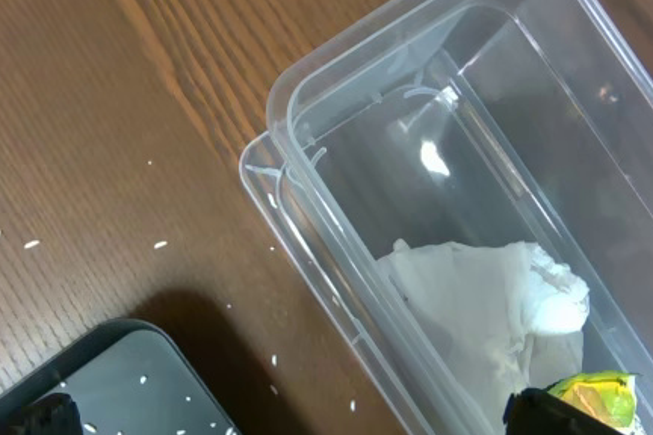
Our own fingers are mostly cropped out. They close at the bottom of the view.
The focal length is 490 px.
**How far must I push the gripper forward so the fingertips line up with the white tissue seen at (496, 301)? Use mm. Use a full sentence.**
Moving straight along its axis, the tool tip reaches the level of the white tissue seen at (496, 301) after 143 millimetres.

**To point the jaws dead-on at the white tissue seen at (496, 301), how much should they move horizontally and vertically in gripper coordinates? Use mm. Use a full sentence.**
The alignment correction needed for the white tissue seen at (496, 301) in the gripper's own frame is 107 millimetres right and 65 millimetres down.

